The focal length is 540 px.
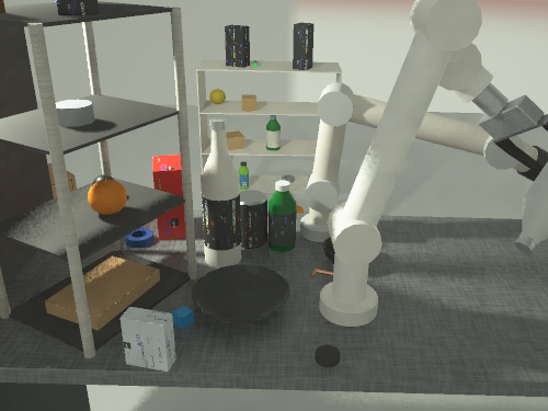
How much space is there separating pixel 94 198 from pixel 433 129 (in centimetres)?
63.9

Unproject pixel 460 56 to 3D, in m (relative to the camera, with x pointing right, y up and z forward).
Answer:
(0.287, 0.229, 0.817)

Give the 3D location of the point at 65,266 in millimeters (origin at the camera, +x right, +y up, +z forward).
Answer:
(-420, -123, 1126)

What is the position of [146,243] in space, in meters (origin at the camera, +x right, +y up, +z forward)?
(-0.275, -0.082, 1.195)

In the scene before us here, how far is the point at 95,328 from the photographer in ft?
3.06

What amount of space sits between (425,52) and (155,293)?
64.0cm

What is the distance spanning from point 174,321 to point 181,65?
0.43 m

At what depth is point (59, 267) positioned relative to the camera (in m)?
1.12

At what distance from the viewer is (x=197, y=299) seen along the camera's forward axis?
0.98 metres

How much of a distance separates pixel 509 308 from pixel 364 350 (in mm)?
306

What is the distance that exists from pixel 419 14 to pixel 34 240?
0.68m

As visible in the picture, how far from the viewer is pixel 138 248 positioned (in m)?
1.19

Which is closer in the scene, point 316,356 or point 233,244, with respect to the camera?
point 316,356

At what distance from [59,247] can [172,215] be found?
1.212 ft

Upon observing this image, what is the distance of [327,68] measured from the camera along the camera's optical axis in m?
2.46

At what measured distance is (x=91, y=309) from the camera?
0.94 m

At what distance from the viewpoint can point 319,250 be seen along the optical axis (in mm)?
1184

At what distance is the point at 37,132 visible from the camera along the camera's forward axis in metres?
0.82

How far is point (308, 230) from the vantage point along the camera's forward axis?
3.965 feet
